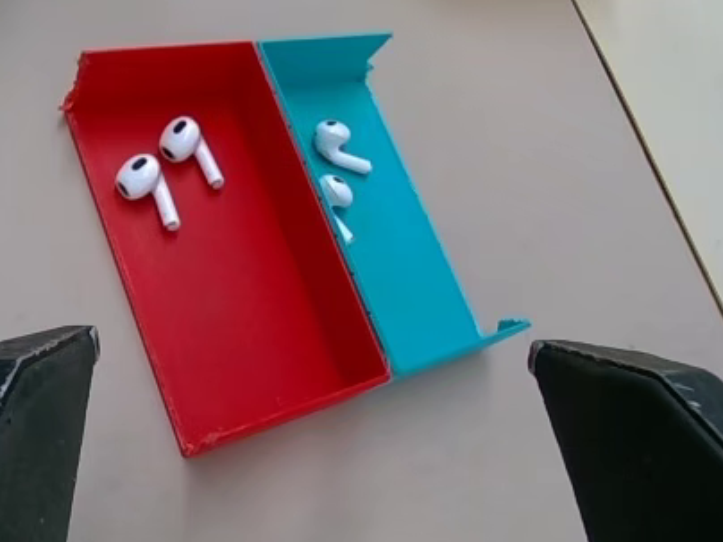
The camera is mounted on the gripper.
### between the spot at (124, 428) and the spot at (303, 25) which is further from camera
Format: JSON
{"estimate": "spot at (303, 25)"}

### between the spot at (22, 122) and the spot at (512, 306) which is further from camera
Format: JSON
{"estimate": "spot at (512, 306)"}

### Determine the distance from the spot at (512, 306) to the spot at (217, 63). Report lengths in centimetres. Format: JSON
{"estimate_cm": 17.0}

